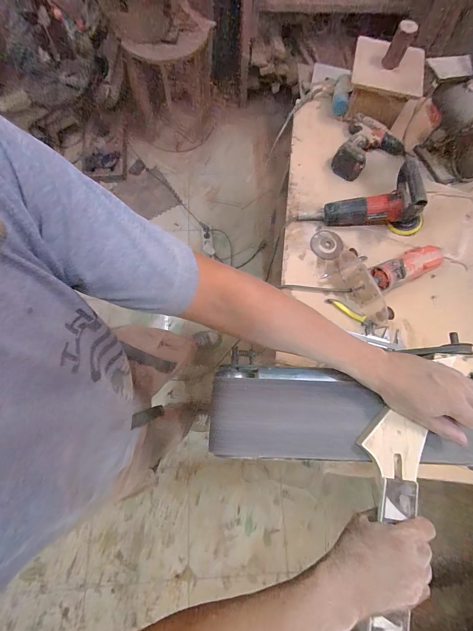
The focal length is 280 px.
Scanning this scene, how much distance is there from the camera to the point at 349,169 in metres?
0.80

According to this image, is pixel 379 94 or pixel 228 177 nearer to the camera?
pixel 379 94

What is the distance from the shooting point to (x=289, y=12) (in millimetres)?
1423

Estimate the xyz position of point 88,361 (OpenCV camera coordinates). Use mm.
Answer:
(-157, 49, 298)

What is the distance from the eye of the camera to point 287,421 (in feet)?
1.24

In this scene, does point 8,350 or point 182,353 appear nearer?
point 8,350

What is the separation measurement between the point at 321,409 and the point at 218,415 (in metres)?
0.14

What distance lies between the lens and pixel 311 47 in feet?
5.24

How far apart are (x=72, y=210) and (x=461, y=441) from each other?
488 millimetres

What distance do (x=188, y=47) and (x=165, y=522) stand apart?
2.15 metres

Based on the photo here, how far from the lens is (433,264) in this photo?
686 mm

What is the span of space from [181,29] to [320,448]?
5.748ft

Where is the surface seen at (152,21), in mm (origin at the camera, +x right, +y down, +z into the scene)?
(-362, -1271, 1215)

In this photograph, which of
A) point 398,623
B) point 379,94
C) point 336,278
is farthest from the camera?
point 379,94

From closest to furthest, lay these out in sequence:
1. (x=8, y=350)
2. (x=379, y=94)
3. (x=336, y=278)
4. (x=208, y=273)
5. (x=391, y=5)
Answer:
(x=8, y=350), (x=208, y=273), (x=336, y=278), (x=379, y=94), (x=391, y=5)

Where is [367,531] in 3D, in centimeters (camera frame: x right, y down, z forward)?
(15.8, 26.0, 33.9)

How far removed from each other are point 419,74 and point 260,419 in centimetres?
96.3

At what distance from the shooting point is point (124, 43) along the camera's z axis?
1.28 meters

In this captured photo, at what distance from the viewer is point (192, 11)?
126.0cm

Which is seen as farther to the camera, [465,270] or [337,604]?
[465,270]

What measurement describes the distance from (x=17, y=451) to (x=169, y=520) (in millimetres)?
1178

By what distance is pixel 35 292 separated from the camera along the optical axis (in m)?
0.21

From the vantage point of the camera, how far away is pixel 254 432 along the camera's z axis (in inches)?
14.79
